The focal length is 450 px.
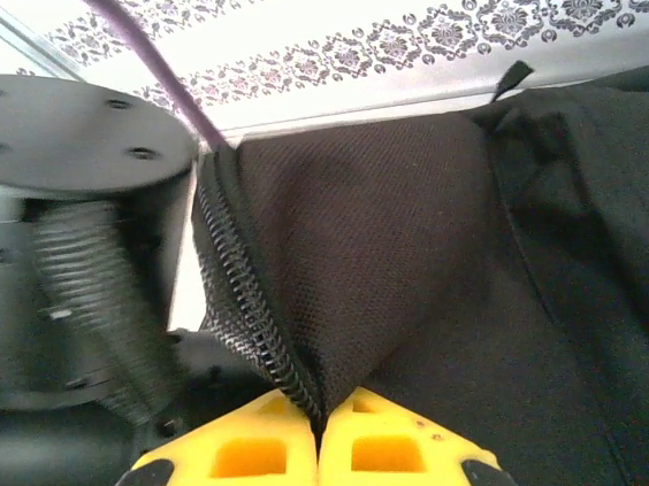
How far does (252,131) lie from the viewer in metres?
0.702

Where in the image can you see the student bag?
[442,256]

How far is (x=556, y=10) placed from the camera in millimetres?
397

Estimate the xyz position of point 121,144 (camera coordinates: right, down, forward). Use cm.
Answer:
(-4.1, -2.0, 9.0)

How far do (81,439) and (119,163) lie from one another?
0.237 feet

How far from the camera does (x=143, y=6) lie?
21.24 inches

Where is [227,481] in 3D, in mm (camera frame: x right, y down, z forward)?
(-13, 31, 59)

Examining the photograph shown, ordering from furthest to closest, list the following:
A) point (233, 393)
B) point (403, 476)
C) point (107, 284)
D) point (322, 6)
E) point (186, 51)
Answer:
point (186, 51), point (322, 6), point (233, 393), point (107, 284), point (403, 476)

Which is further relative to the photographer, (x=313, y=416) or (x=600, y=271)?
(x=600, y=271)

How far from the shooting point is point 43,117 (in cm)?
8.9

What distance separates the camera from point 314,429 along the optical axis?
7.4 centimetres

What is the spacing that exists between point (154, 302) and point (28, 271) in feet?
0.085

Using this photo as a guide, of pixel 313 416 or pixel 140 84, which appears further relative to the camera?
pixel 140 84

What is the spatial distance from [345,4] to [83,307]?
45.4 centimetres

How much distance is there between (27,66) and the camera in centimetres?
66.2

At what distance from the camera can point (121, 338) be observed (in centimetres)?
9.3

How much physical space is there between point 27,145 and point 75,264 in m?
0.023

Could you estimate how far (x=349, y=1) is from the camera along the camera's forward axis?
0.451m
